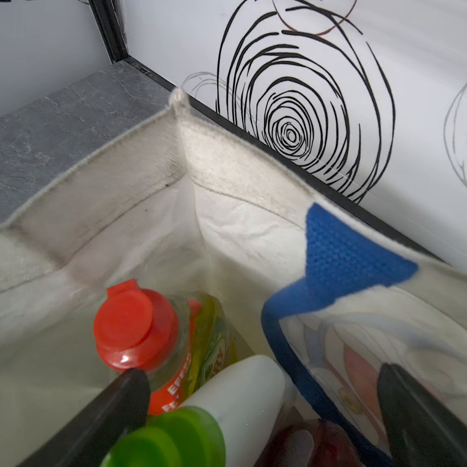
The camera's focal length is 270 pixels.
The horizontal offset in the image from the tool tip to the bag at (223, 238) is 0.022 m left.
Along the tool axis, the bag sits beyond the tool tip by 0.065 m.
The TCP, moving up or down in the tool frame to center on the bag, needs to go 0.016 m up.
